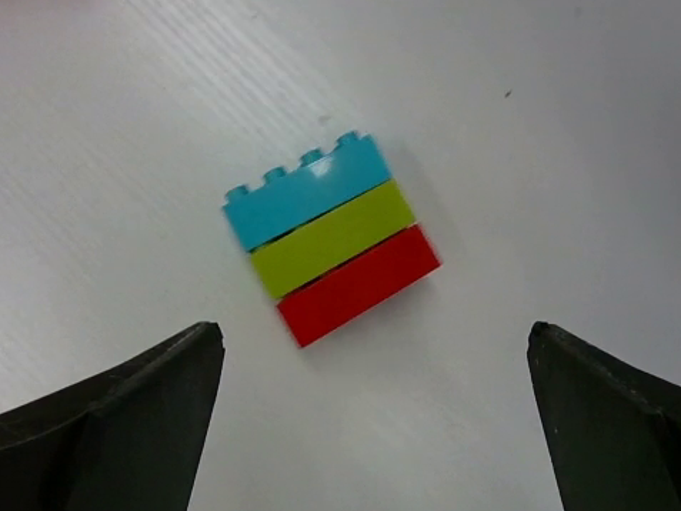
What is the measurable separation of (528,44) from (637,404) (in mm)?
211

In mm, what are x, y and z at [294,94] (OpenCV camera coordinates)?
(-19, -69, 244)

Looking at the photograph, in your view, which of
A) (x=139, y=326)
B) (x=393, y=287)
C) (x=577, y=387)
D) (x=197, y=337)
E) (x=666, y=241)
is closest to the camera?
(x=577, y=387)

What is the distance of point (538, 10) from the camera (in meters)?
0.254

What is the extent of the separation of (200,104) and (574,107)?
168mm

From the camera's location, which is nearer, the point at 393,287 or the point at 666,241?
the point at 393,287

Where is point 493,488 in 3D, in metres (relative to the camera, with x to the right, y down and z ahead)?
(0.068, 0.104, 0.247)

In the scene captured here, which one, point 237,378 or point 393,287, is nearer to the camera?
point 393,287

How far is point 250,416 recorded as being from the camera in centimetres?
23.9

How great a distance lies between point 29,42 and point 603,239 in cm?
26.2

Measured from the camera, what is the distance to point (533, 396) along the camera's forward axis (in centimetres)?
24.9

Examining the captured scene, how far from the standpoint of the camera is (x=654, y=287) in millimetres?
255

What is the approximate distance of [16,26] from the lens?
23.6 centimetres

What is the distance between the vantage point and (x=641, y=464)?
8.2cm

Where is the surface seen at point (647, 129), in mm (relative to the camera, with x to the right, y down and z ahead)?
(145, -60, 257)

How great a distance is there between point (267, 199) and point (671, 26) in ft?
0.695

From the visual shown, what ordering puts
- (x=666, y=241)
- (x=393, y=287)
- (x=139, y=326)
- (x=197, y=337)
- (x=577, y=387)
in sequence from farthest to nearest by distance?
(x=666, y=241) → (x=139, y=326) → (x=393, y=287) → (x=197, y=337) → (x=577, y=387)

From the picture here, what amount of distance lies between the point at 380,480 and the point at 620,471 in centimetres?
16.7

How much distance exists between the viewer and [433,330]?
0.808 ft

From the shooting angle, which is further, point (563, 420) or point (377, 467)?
point (377, 467)

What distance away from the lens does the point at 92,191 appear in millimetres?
236

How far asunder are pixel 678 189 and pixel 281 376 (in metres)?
0.204

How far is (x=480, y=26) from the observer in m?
0.252
